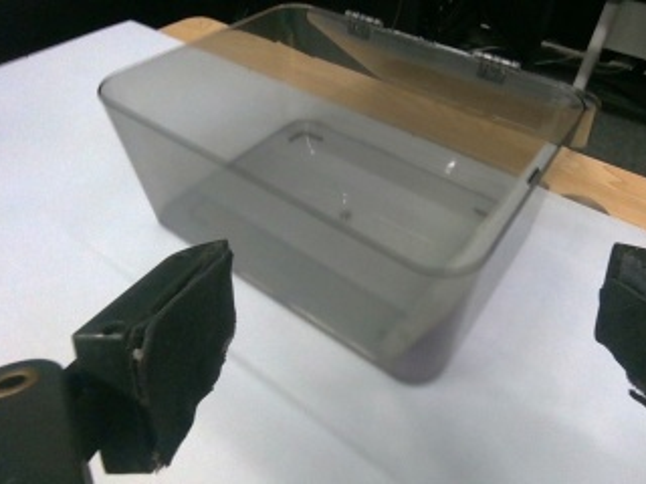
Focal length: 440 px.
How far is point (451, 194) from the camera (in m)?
0.335
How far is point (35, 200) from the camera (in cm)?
31.6
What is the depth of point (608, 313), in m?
0.090
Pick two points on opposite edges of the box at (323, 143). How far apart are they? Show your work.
Actual span ≈ 19.5 cm
Edge pixels: (242, 275), (394, 30)
Span in pixels = sqrt((394 - 242)^2 + (275 - 30)^2) = 288 px
